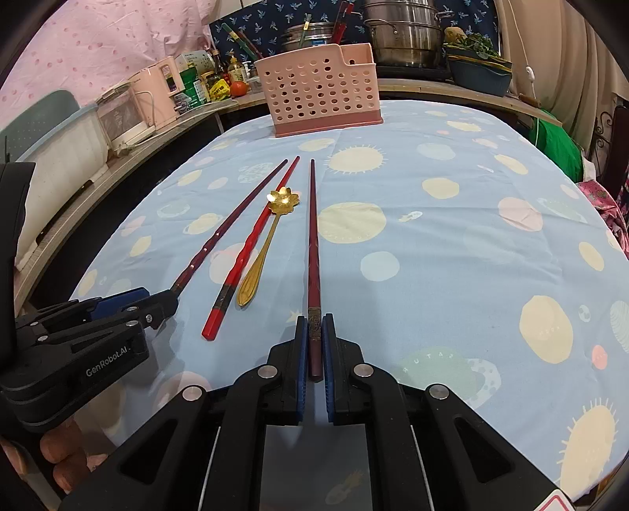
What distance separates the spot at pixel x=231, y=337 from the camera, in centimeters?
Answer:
13.5
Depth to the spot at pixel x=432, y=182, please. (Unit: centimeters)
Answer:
19.9
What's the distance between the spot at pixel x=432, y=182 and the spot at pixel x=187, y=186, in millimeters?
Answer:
322
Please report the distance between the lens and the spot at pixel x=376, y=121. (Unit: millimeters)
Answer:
342
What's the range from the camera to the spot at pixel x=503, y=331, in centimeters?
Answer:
10.1
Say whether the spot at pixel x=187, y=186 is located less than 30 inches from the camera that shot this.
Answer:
Yes
